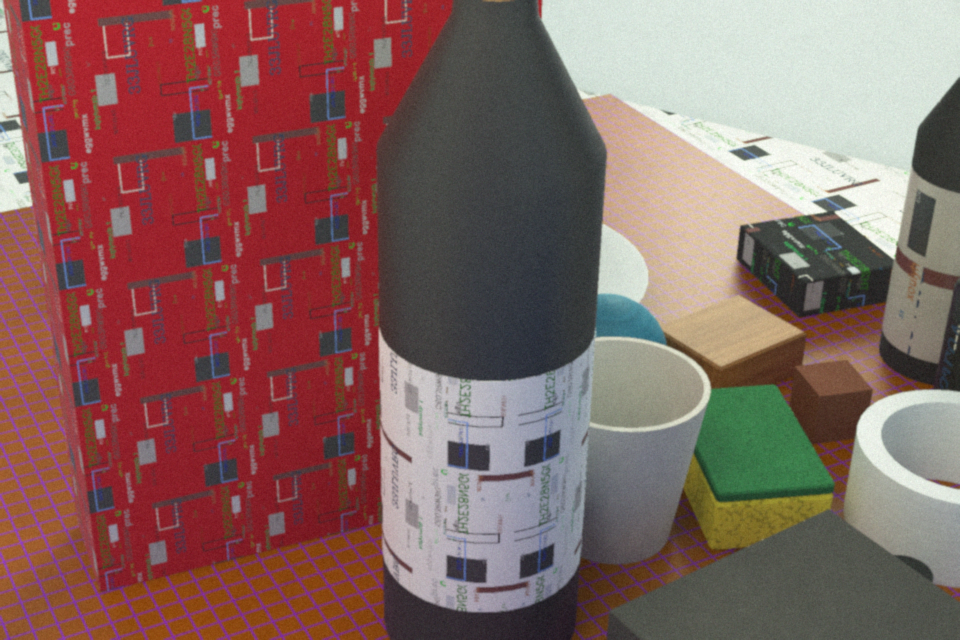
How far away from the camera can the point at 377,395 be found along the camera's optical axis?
0.714m

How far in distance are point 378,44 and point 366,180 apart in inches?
2.41

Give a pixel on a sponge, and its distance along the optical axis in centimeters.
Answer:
(753, 469), 73.8 centimeters

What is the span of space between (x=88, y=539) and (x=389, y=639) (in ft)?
0.495

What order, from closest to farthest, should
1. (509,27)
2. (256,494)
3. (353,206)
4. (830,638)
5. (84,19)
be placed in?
1. (509,27)
2. (84,19)
3. (830,638)
4. (353,206)
5. (256,494)

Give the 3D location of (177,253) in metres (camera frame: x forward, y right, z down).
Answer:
(0.636, -0.127, -0.028)

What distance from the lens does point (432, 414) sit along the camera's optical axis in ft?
1.949

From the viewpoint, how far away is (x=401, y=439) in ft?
2.010

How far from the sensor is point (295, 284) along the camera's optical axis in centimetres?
66.7

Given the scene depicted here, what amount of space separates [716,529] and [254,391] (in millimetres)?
231

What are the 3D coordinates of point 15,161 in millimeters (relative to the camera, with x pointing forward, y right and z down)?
(3366, -1030, -352)

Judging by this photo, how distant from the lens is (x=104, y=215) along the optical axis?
615 millimetres

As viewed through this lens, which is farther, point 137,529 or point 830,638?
point 137,529

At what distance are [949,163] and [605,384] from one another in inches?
9.01

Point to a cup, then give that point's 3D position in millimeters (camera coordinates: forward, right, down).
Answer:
(638, 458), at (686, 72, 63)

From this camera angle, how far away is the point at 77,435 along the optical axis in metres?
0.665

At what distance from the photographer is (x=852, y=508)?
2.458 feet

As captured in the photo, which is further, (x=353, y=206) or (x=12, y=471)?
(x=12, y=471)

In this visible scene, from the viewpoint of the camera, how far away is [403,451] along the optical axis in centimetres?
61.5
